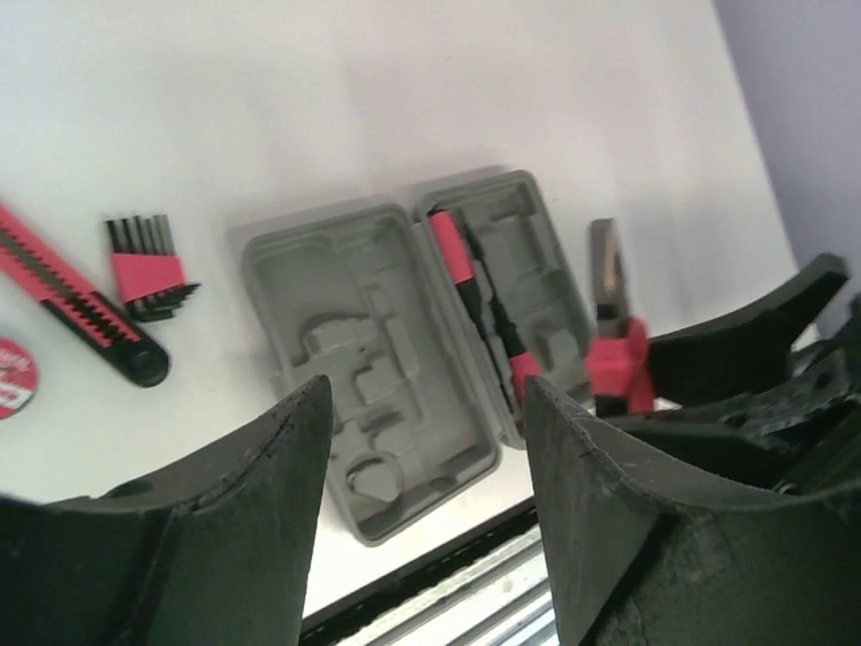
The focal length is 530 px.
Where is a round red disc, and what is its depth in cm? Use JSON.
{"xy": [19, 377], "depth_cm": 25.5}
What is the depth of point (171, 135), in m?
0.321
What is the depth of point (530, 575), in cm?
39.7
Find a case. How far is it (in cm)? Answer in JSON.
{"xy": [357, 303], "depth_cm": 35.5}
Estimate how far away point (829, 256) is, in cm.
23.5
